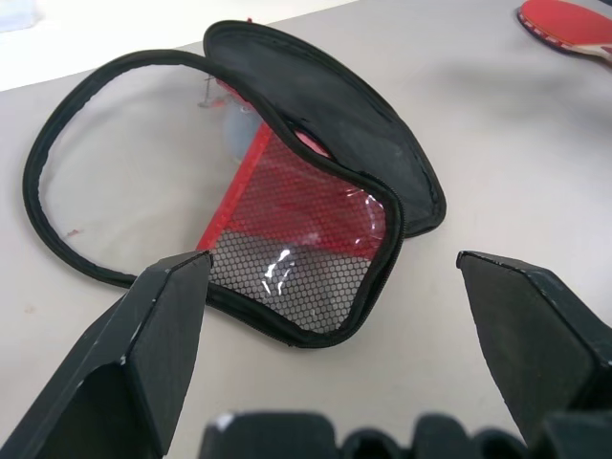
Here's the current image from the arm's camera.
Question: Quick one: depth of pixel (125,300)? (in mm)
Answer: 68mm

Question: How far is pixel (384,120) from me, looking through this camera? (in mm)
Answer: 307mm

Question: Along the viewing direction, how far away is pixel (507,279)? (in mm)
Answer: 81mm

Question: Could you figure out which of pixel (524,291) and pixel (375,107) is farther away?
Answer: pixel (375,107)

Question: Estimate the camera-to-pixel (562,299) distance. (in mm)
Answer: 69mm

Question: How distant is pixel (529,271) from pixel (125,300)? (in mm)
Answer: 79mm

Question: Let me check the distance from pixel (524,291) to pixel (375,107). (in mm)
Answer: 254mm

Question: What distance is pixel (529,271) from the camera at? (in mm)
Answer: 76mm

